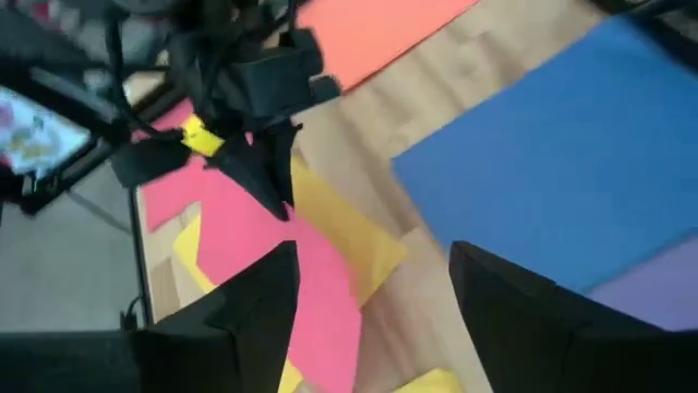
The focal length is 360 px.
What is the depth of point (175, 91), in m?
0.695
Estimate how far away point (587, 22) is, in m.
0.432
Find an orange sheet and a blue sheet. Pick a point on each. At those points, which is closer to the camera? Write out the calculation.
Orange sheet: at (369, 31), depth: about 56.6 cm
Blue sheet: at (553, 179), depth: about 38.1 cm
Compare the depths: 38.1 < 56.6
Closer to the camera: blue sheet
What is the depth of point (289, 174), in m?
0.298
